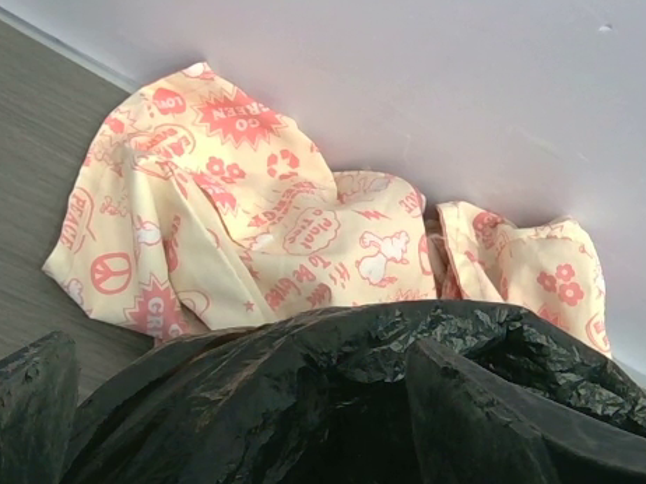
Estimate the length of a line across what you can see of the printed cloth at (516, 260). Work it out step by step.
Physical size ≈ 11.8 cm
Edge pixels: (443, 235), (604, 292)
Size in pixels = √((604 − 443)² + (292 − 235)²) = 171 px
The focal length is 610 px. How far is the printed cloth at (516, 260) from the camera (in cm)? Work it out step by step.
Depth = focal length × physical size ÷ size in pixels = 610 × 11.8 ÷ 171 = 42.1 cm
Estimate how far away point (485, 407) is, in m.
0.099
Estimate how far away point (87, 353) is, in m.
0.379
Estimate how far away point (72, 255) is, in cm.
38.0
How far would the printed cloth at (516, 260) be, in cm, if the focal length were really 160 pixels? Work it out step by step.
Depth = focal length × physical size ÷ size in pixels = 160 × 11.8 ÷ 171 = 11.0 cm
